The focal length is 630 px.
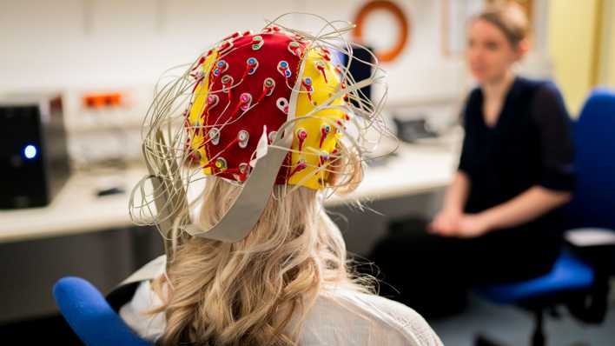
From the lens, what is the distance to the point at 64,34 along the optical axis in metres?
2.39

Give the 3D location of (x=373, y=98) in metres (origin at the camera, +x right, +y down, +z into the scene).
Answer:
(0.28, -0.31, 2.61)

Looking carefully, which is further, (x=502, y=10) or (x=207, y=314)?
(x=502, y=10)

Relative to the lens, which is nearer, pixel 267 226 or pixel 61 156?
pixel 267 226

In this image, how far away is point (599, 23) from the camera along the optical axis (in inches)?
124

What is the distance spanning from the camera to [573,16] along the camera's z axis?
3.21m

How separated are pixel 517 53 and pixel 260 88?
1483 millimetres

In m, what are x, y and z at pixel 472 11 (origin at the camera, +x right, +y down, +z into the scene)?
(0.80, -0.79, 3.06)

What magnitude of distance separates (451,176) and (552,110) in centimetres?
47

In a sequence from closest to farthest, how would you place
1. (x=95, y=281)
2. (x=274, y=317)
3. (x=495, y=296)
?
1. (x=274, y=317)
2. (x=495, y=296)
3. (x=95, y=281)

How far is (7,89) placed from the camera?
2.34 m

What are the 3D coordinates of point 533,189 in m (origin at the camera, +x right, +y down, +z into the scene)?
(0.71, 0.05, 1.98)

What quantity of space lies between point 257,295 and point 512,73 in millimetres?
1558

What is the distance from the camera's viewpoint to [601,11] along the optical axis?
10.3 feet

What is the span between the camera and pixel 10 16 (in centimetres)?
230

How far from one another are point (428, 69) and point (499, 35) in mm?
903

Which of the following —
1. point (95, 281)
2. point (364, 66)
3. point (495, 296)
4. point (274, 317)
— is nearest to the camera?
point (274, 317)

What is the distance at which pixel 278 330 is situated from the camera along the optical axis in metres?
0.82

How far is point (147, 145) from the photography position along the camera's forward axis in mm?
874

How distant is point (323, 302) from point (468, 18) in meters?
2.51

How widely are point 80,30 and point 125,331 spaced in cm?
189

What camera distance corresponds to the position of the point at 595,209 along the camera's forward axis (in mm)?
2082

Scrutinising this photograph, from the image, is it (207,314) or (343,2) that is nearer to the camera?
(207,314)
